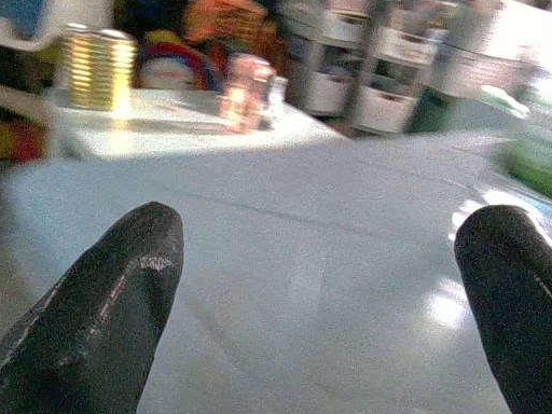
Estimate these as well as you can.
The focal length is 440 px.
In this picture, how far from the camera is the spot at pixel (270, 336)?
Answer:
About 15.6 cm
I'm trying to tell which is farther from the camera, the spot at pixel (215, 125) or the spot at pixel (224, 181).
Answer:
The spot at pixel (215, 125)
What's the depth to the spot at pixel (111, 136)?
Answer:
About 94.5 cm
